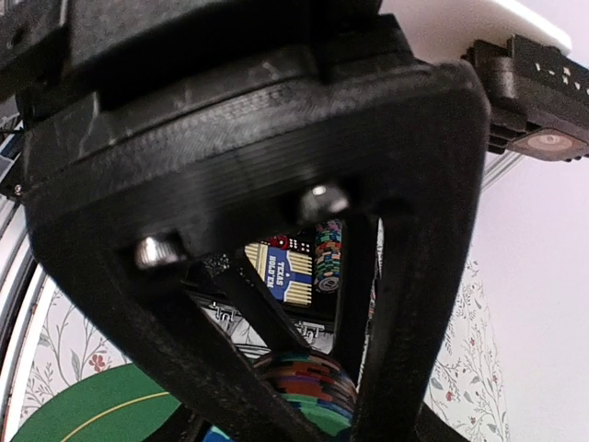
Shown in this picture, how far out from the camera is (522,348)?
1.432ft

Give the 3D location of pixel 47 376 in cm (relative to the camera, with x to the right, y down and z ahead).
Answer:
(-23.0, 14.5, 20.0)

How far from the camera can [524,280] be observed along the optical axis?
48.4cm

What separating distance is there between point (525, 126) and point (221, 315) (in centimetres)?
31.3

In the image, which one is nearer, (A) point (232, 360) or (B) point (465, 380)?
(A) point (232, 360)

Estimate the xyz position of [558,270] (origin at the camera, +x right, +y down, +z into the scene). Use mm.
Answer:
(468, 91, 418)

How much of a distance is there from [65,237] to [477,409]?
571 mm

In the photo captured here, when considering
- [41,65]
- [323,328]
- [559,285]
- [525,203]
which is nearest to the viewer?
[41,65]

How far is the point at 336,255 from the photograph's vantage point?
0.376 meters

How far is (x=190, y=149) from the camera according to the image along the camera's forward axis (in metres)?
0.032

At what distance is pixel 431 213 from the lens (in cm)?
3.7

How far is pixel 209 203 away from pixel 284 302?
31.0 centimetres

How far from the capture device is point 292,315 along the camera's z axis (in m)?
0.322

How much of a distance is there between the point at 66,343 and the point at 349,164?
0.320 m

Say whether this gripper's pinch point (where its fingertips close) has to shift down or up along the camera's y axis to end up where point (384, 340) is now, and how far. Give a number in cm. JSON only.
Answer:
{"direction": "up", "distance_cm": 3.3}

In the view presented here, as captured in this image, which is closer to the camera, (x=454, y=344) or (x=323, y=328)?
(x=323, y=328)

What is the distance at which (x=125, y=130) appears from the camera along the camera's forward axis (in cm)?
3.3

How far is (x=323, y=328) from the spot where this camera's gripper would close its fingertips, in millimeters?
256

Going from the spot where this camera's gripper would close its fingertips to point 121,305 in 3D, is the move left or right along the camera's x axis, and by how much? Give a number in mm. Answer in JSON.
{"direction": "left", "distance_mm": 25}

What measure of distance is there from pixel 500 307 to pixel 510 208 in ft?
0.680

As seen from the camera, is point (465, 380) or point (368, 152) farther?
point (465, 380)

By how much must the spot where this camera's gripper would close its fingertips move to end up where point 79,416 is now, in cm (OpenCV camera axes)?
(-19.5, 12.5, 10.2)

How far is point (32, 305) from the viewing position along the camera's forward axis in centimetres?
23.6

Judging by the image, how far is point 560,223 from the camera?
0.437m

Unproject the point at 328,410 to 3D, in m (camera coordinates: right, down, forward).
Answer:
(0.008, 0.045, 0.065)

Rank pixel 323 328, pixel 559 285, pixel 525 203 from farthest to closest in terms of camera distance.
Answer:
1. pixel 525 203
2. pixel 559 285
3. pixel 323 328

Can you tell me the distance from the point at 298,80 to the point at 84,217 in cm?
3.0
